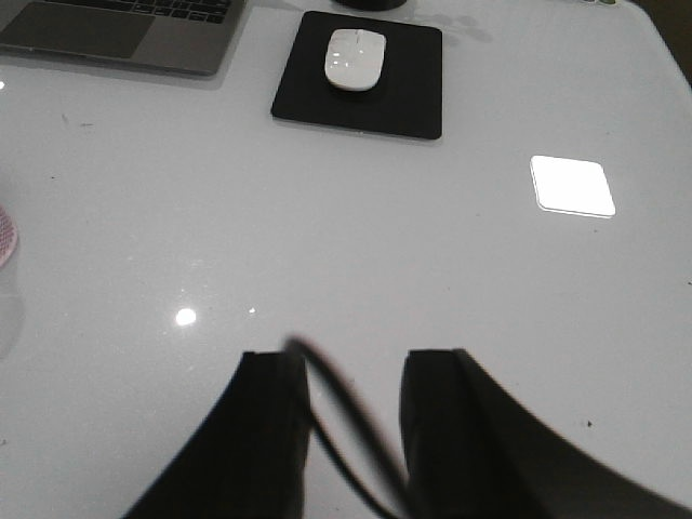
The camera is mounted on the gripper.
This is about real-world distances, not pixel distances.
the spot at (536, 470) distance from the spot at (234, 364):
29.2 cm
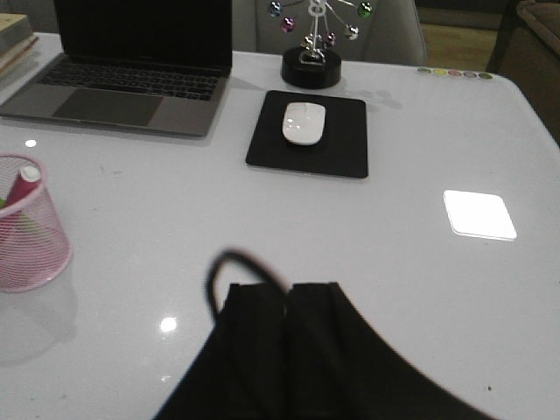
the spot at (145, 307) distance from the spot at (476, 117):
57.8 cm
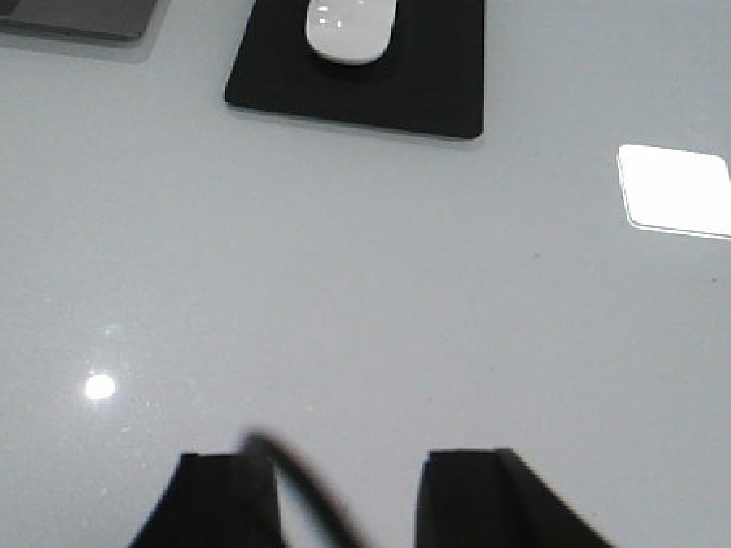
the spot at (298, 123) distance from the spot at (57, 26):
17.4 cm
